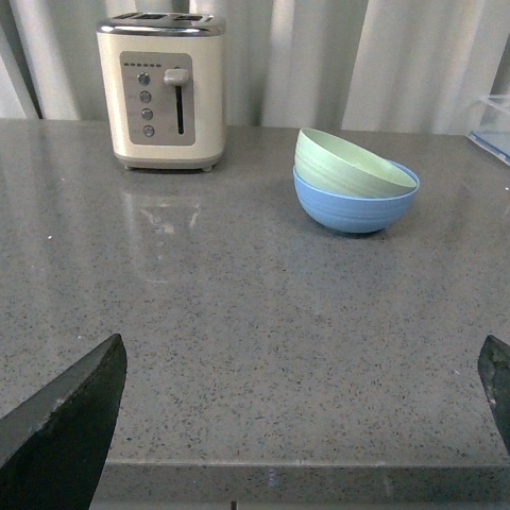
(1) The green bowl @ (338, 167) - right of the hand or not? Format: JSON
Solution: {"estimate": true}
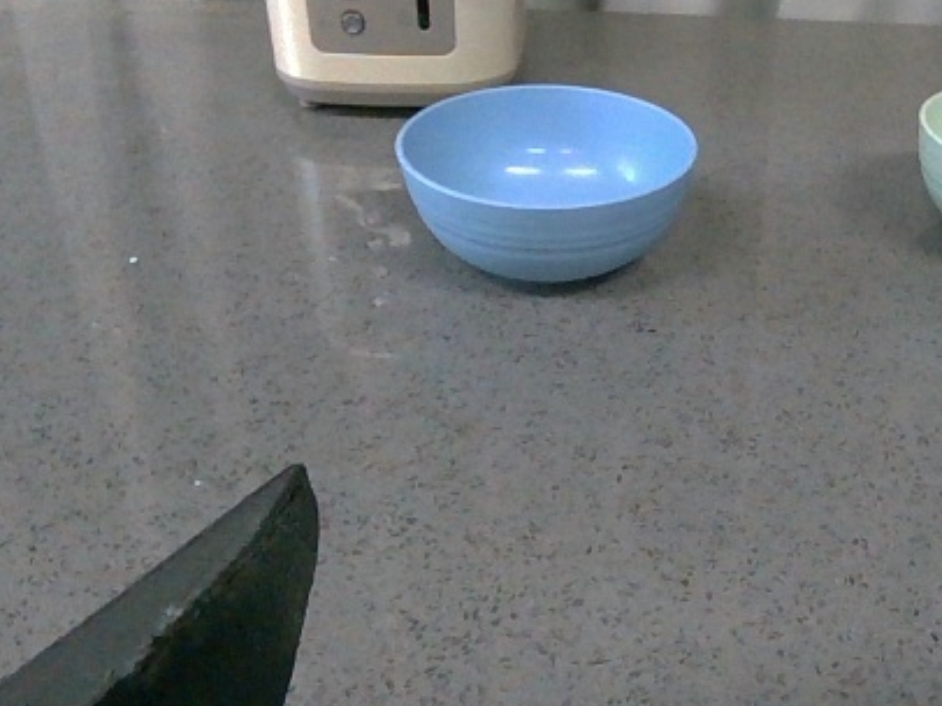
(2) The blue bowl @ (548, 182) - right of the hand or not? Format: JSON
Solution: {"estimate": false}
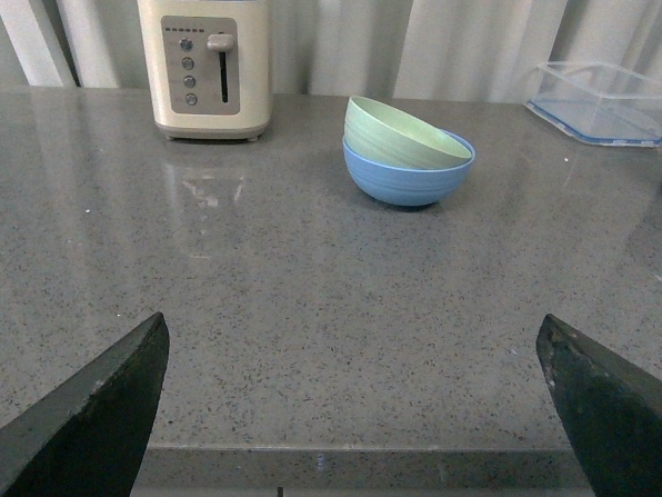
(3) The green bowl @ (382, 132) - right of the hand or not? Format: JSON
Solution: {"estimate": true}
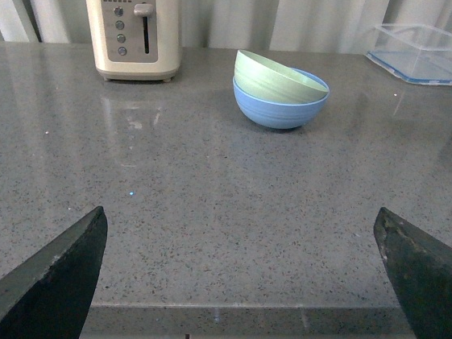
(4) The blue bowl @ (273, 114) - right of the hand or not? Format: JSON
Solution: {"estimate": true}
